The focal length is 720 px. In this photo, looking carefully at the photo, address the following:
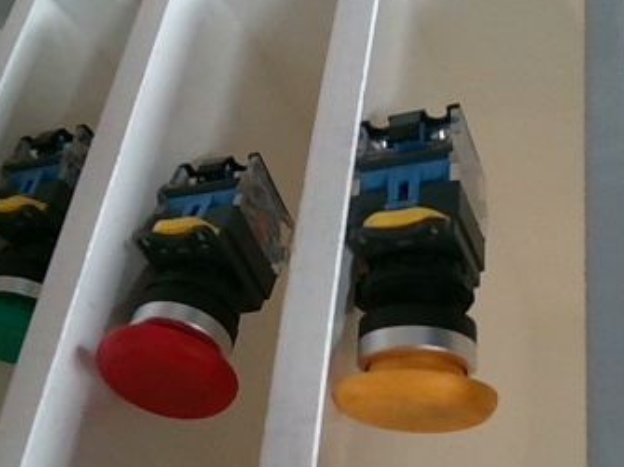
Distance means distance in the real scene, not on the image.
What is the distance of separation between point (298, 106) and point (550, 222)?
0.324 ft

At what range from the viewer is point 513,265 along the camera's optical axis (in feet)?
0.85

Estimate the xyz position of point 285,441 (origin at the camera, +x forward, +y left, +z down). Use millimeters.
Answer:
(145, 5, 43)

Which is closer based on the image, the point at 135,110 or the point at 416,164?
the point at 416,164

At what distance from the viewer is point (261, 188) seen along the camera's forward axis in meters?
0.22

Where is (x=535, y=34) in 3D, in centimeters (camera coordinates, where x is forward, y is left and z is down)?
(22.7, -7.0, -6.2)

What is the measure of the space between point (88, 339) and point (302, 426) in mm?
71

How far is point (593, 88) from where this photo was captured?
0.504 ft

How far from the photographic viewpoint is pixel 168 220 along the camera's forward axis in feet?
0.68

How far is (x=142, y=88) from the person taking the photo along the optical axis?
21.4 centimetres

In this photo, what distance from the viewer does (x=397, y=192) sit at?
17.6 cm

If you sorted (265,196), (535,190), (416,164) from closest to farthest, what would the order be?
(416,164), (265,196), (535,190)

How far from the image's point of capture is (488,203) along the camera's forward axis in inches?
10.01

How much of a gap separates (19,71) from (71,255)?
101mm

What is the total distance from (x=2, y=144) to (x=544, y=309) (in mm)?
200

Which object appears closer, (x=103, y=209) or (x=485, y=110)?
(x=103, y=209)

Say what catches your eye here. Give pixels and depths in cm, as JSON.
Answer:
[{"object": "top drawer", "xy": [459, 67], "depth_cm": 23.7}]

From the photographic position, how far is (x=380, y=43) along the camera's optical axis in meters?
0.21
